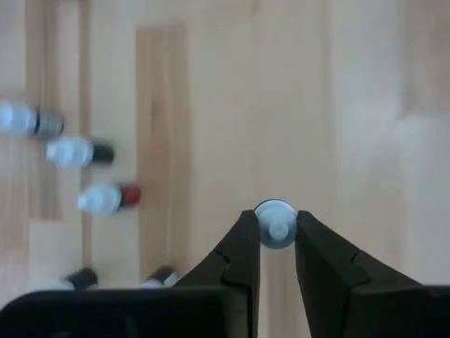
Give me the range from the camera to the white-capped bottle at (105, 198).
About 17.7 centimetres
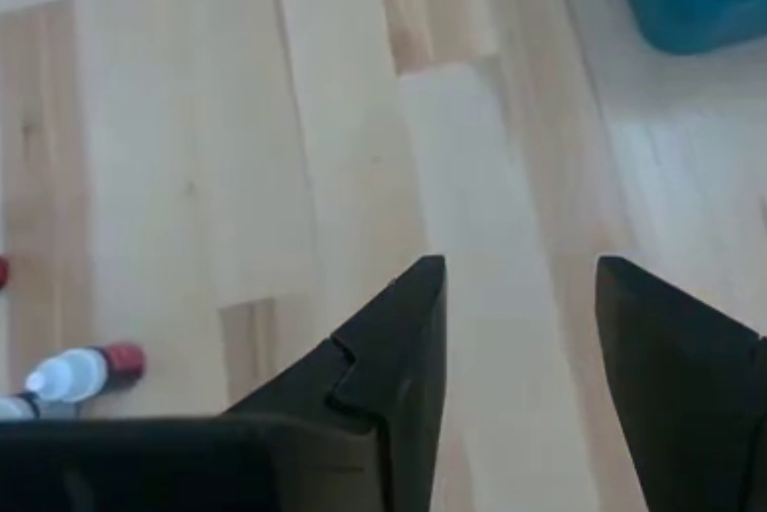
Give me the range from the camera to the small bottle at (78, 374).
About 21.9 centimetres
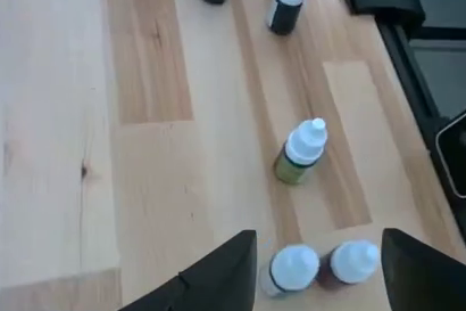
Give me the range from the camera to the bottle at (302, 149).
About 17.3 centimetres
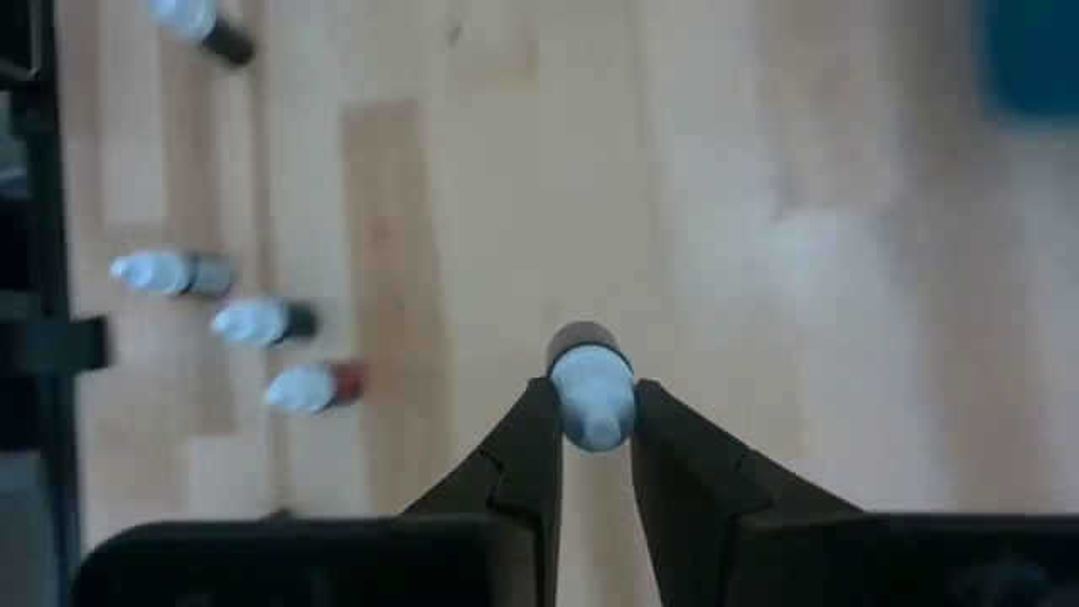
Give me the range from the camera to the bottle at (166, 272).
About 21.0 centimetres
